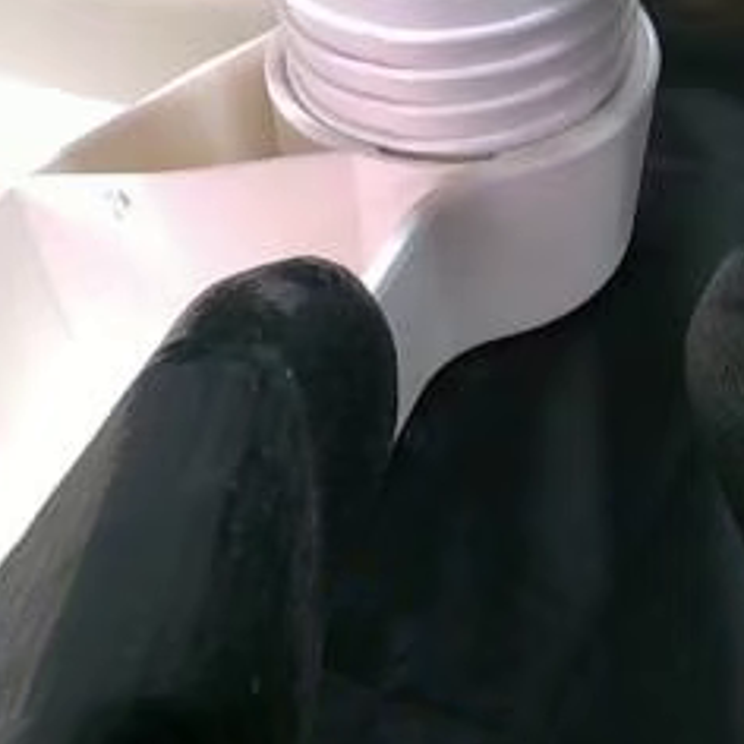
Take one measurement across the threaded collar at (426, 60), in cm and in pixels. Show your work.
True span: about 4.9 cm
Edge pixels: (269, 80), (639, 35)
Span in the image = sqrt((639 - 269)^2 + (80 - 35)^2) = 373 px
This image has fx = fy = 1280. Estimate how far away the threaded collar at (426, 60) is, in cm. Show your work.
Distance from the camera = focal length * true span / span in the image = 1280 * 4.9 / 373 = 16.8 cm
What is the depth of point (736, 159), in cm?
21.8
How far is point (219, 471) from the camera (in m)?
0.066
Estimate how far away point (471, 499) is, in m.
0.177
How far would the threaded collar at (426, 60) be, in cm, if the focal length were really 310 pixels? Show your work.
Distance from the camera = focal length * true span / span in the image = 310 * 4.9 / 373 = 4.1 cm
